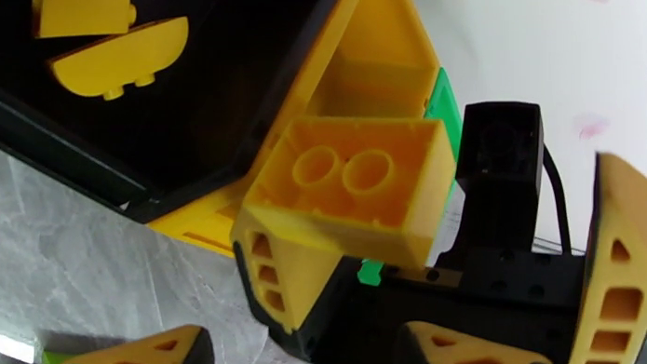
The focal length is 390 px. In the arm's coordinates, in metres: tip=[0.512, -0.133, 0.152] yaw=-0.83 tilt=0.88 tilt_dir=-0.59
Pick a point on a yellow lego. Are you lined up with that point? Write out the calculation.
Yellow lego: pixel (346, 178)
Where the gripper would land if lowered vertically: (127, 214)
Offset right in the picture ≈ 0.020 m
Offset up in the picture ≈ 0.038 m
Picture right, in the arm's axes = (cos(yaw), sin(yaw)) = (cos(-0.83), sin(-0.83)) = (0.675, -0.738)
Picture up, in the arm's axes = (-sin(yaw), cos(yaw)) = (0.738, 0.675)
Move = offset right · picture right + offset up · picture up = 0.020 · (0.675, -0.738) + 0.038 · (0.738, 0.675) = (0.042, 0.011) m
New position = tip + move = (0.512, -0.133) + (0.042, 0.011) = (0.554, -0.122) m
Length of the move = √(0.042² + 0.011²) = 0.043 m
Lined up (within 0.02 m)? 0.043 ≥ 0.02, so no
